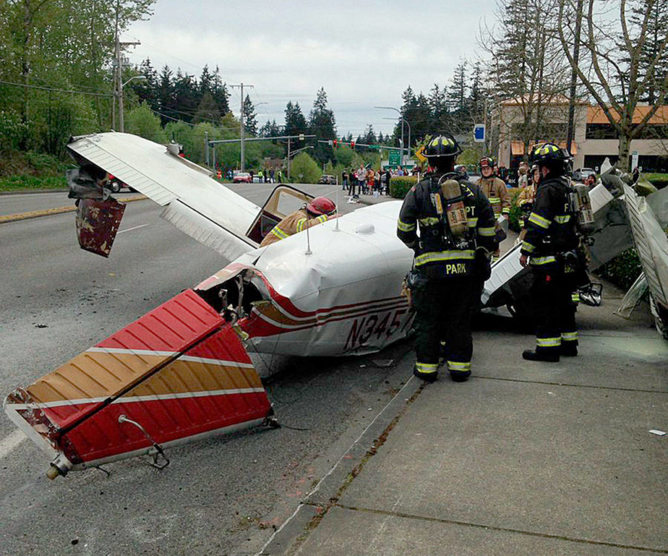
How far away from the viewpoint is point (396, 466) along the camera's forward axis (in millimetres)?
4113

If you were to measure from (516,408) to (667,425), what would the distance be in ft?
3.18

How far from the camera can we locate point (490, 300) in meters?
7.39

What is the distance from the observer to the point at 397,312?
6.60 meters

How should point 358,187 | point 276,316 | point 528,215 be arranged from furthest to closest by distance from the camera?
1. point 358,187
2. point 528,215
3. point 276,316

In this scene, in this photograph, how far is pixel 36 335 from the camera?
7.27 m

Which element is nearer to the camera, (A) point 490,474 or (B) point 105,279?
(A) point 490,474

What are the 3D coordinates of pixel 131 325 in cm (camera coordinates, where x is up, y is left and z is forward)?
(-28, 121, 431)

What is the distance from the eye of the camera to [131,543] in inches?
135

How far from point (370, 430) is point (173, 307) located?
4.85 feet

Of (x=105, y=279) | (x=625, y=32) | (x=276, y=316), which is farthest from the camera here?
(x=625, y=32)

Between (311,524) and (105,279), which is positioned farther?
(105,279)

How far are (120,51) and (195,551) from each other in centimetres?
5399

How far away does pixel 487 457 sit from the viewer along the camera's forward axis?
4.20 metres

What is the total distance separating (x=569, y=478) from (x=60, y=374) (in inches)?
110

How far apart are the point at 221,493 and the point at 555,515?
175 cm

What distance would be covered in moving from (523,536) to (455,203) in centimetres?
301

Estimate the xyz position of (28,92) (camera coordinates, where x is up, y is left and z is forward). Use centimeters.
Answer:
(1207, 1988, 4688)

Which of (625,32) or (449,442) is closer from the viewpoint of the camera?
(449,442)

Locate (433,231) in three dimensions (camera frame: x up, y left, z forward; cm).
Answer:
(37, -81, 585)

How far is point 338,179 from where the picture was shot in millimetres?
5059

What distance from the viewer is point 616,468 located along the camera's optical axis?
13.3 feet

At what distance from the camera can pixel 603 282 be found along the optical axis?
11117 millimetres
